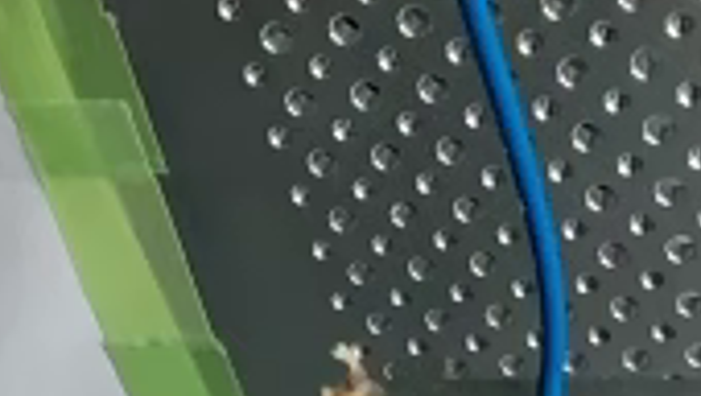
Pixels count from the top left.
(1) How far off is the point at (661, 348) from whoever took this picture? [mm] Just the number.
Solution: 371
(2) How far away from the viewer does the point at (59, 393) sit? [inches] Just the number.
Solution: 18.3
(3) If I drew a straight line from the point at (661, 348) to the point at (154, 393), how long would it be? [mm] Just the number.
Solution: 180
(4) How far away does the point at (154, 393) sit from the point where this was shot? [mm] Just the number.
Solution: 446
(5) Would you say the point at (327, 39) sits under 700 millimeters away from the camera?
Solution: Yes.
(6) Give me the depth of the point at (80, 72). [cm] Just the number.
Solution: 37.8
